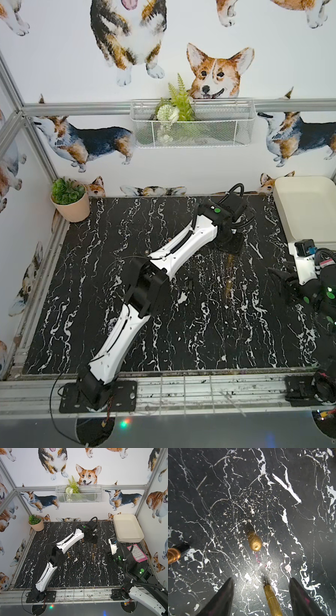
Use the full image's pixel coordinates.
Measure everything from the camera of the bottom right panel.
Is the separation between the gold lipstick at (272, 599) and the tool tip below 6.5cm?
No
